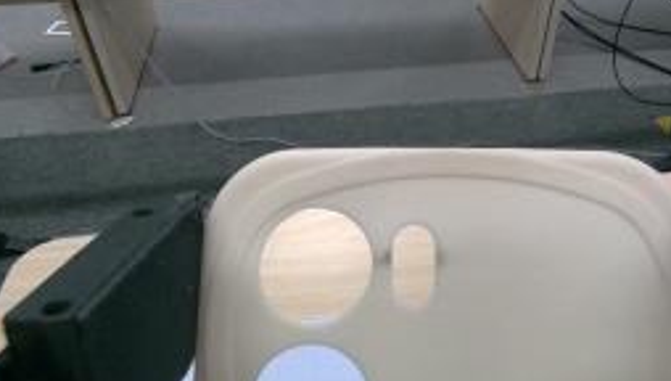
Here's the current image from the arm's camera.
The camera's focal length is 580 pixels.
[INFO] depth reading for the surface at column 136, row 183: 4.6 feet
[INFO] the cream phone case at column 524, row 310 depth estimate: 0.3 feet
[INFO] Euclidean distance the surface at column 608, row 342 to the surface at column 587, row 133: 4.9 feet
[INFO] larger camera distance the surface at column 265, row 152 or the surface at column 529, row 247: The surface at column 265, row 152
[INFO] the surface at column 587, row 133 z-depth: 4.7 feet
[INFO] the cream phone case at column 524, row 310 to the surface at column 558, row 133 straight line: 4.9 feet
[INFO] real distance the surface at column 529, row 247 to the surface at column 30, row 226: 4.7 feet
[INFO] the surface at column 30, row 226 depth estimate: 4.3 feet
